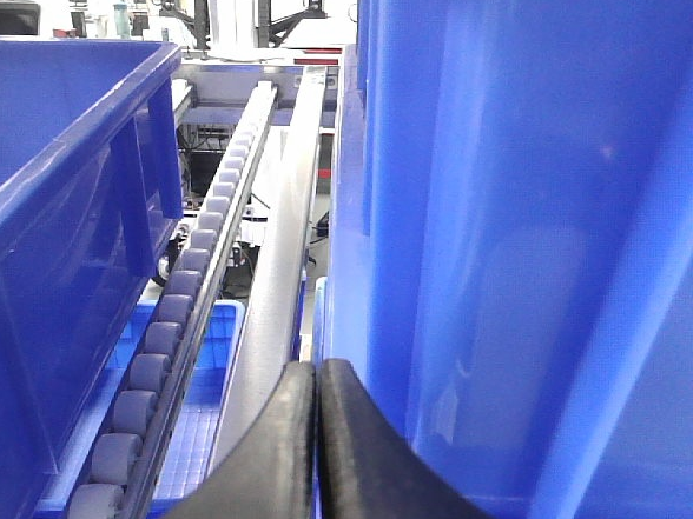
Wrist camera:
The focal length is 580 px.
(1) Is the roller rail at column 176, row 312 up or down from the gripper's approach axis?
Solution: Down
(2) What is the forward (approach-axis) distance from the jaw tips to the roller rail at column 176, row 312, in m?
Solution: 0.26 metres
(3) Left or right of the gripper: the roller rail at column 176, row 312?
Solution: Left
